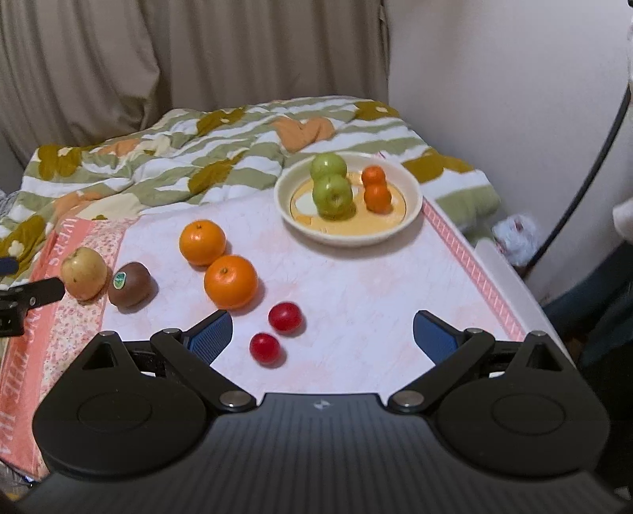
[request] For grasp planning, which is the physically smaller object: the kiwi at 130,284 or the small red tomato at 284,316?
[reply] small red tomato
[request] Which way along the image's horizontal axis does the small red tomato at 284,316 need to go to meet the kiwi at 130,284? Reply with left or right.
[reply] left
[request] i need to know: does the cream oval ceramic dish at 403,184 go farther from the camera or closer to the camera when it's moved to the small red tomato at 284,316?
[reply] closer
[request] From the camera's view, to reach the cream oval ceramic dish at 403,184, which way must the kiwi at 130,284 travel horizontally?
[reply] right
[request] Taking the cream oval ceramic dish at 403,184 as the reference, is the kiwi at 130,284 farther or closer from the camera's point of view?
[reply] closer
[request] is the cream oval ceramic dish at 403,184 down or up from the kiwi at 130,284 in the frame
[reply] up
